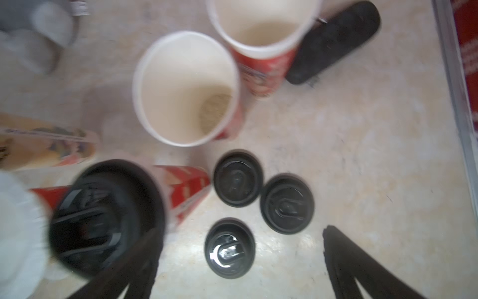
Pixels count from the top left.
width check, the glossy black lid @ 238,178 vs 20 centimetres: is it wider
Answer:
Nope
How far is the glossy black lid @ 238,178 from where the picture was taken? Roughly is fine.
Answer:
28 centimetres
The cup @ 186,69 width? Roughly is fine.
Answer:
9 centimetres
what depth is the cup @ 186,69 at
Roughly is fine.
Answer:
18 centimetres
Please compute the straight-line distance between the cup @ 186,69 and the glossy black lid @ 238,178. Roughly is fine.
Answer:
17 centimetres
